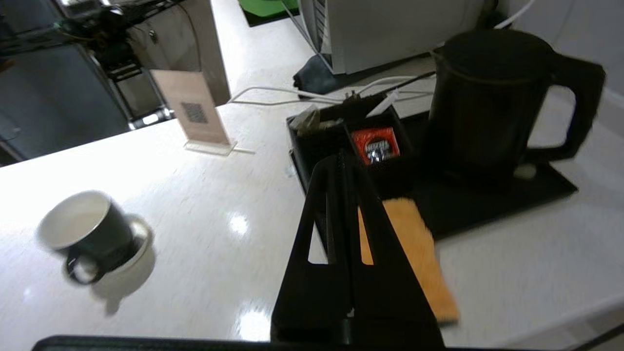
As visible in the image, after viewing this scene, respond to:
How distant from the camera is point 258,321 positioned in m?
0.37

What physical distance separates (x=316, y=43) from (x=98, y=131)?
1.54 m

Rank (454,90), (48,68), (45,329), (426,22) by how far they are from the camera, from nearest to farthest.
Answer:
(454,90) < (45,329) < (426,22) < (48,68)

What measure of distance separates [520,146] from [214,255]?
0.43 meters

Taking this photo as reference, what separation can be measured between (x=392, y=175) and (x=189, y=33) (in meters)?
1.48

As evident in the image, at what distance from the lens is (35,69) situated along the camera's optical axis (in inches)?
54.84

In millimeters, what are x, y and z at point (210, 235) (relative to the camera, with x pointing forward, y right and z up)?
(462, -149, -82)

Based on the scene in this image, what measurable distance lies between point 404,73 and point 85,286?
676mm

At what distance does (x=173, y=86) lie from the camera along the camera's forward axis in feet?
1.67

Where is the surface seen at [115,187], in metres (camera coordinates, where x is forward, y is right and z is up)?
(0.556, -0.352, -0.013)

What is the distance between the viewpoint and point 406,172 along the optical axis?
0.44 metres

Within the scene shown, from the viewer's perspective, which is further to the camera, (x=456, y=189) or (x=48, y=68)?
(x=48, y=68)

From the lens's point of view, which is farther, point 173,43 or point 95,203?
point 173,43

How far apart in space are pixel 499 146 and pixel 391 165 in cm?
13.3

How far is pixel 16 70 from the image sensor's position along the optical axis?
4.508ft

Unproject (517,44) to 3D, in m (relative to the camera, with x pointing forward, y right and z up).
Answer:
(0.355, 0.243, 0.160)

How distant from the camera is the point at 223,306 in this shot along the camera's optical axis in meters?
0.39

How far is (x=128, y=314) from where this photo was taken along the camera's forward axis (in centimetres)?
40.2

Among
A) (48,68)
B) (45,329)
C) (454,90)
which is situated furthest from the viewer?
(48,68)

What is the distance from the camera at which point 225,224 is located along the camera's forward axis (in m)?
0.47

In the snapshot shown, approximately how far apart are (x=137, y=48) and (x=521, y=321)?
1.62 metres

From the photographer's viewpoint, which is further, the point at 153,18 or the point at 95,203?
the point at 153,18

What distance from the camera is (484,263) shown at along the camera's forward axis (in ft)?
1.23
